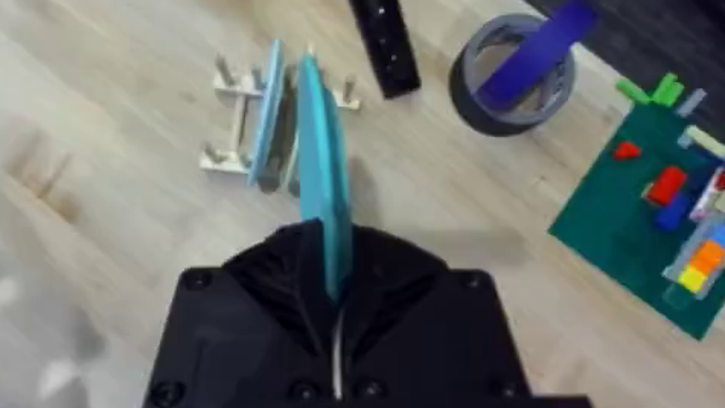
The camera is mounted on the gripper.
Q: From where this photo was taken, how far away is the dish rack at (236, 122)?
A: 47.3 cm
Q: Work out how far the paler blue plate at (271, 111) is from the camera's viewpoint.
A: 37.4 cm
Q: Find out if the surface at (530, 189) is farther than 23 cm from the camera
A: yes
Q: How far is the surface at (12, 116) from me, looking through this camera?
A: 46.3 cm
